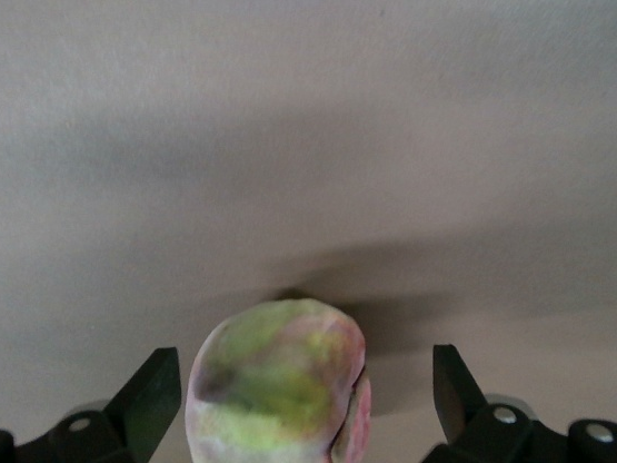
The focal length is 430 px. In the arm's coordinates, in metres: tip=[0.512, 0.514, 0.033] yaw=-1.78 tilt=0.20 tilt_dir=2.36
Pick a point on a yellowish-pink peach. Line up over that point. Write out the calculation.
Yellowish-pink peach: pixel (277, 384)
Spot straight below the gripper: (306, 354)
Gap right in the image ≈ -0.007 m
Gap up in the image ≈ 0.004 m
Image right, in the arm's axes = (cos(yaw), sin(yaw)) = (cos(-1.78), sin(-1.78)) = (-0.208, -0.978)
Image up, in the arm's axes = (-sin(yaw), cos(yaw)) = (0.978, -0.208)
Move = gap right × image right + gap up × image up = -0.007 × (-0.208, -0.978) + 0.004 × (0.978, -0.208) = (0.005, 0.006) m
New position = tip + move = (0.512, 0.514) + (0.005, 0.006) = (0.517, 0.520) m
Length of the move = √(0.005² + 0.006²) = 0.008 m
Lined up before moving (within 0.02 m)? 0.008 < 0.02, so yes
